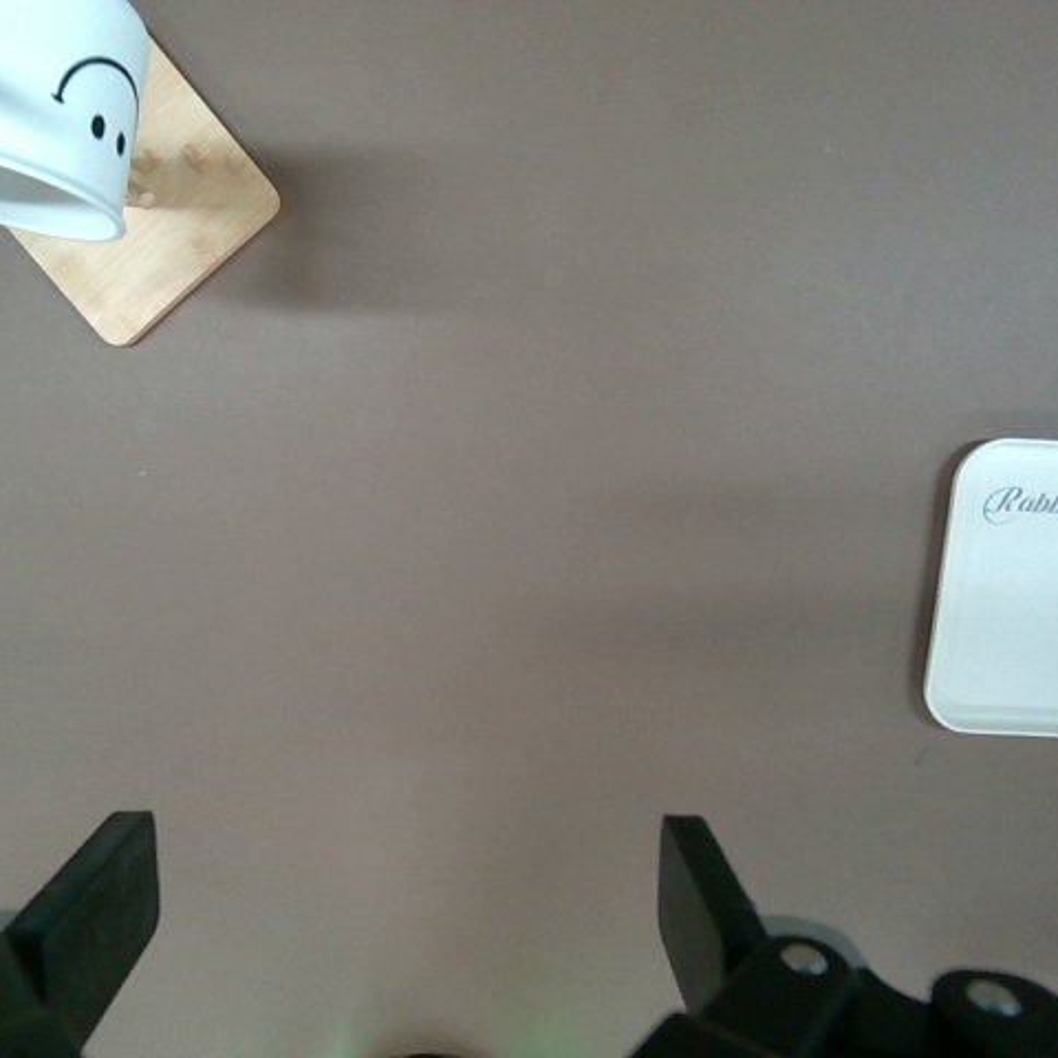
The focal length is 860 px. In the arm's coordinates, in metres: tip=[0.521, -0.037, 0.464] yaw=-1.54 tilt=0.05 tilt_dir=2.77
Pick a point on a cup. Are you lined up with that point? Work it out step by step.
Cup: at (27, 153)
Where the gripper would land: (462, 538)
Offset right in the image ≈ -0.154 m
Offset up in the image ≈ 0.188 m
Image right, in the arm's axes = (cos(yaw), sin(yaw)) = (cos(-1.54), sin(-1.54)) = (0.031, -1.000)
Image up, in the arm's axes = (-sin(yaw), cos(yaw)) = (1.000, 0.031)
Move = offset right * image right + offset up * image up = -0.154 * (0.031, -1.000) + 0.188 * (1.000, 0.031) = (0.183, 0.160) m
Target = tip + move = (0.521, -0.037) + (0.183, 0.160) = (0.704, 0.123) m
Distance to move = sqrt(0.183^2 + 0.160^2) = 0.243 m
Lined up (within 0.02 m)? 0.243 >= 0.02, so no
